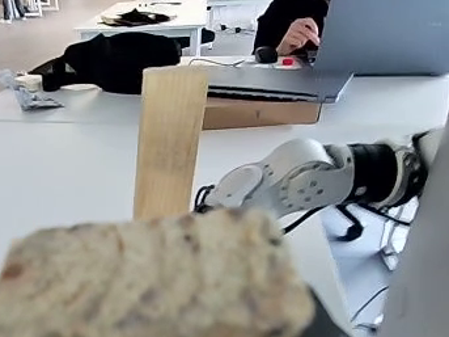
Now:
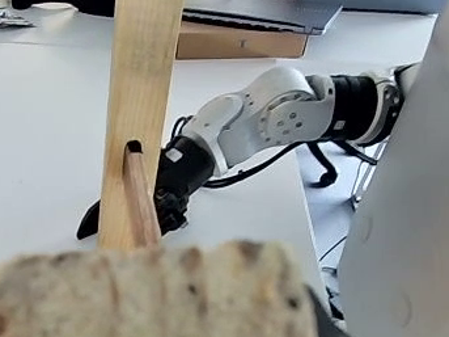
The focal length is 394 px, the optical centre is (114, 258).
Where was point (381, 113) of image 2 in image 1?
[402, 178]
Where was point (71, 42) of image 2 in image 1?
[96, 119]
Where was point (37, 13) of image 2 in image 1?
[65, 94]
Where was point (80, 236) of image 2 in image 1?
hidden
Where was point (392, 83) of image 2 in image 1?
[410, 150]
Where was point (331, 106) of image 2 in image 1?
[351, 174]
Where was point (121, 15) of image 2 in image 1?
[145, 119]
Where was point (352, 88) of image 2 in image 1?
[371, 156]
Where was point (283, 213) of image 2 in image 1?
[312, 278]
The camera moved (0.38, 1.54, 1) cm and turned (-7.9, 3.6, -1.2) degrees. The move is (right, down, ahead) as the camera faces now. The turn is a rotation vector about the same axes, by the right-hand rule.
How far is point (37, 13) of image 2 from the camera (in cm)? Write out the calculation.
In image 1: (65, 94)
Lens distortion: small
With the camera's turn undone = (65, 94) rotated by (7.9, -3.6, 1.2) degrees = (39, 22)
Parallax in y = 22 - 13 = 9 px, too small to triangulate
Estimated depth: about 99.9 cm
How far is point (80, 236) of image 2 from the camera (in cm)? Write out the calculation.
In image 1: hidden, so can't triangulate
Estimated depth: about 41.2 cm
